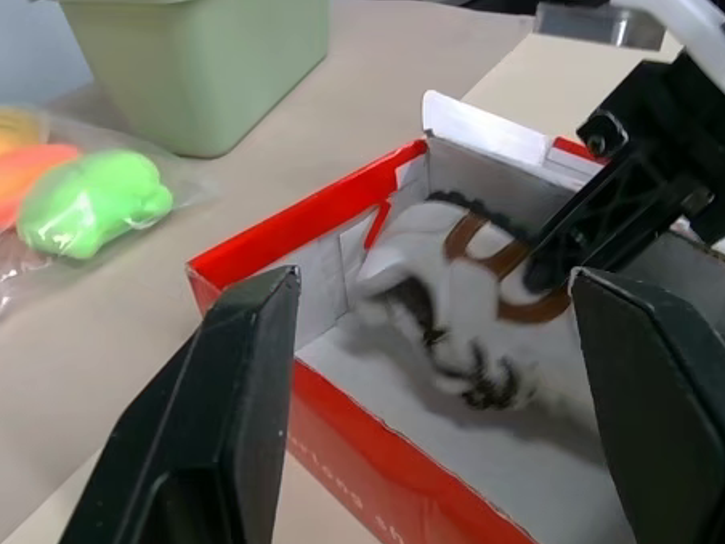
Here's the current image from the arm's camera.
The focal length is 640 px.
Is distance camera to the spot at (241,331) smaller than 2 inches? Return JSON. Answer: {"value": false}
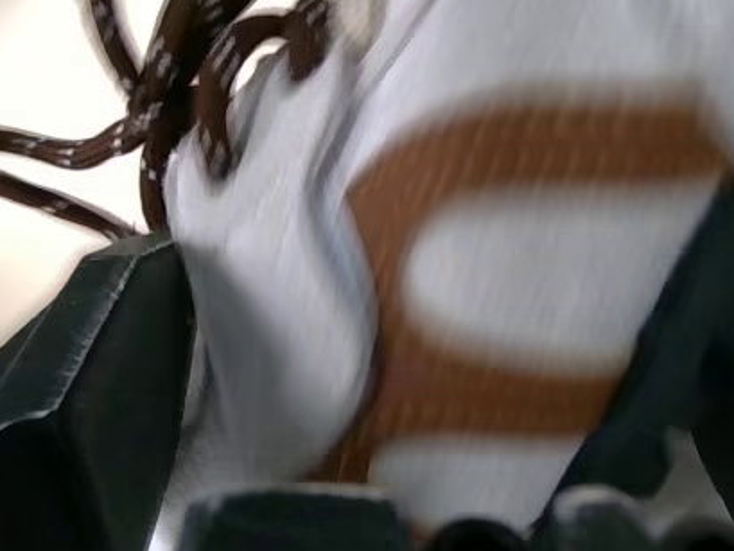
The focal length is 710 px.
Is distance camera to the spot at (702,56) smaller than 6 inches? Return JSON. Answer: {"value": true}
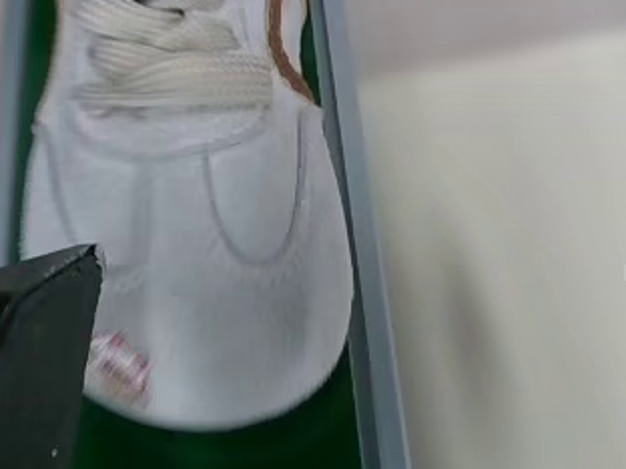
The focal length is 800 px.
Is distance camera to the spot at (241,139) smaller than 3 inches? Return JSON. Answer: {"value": false}
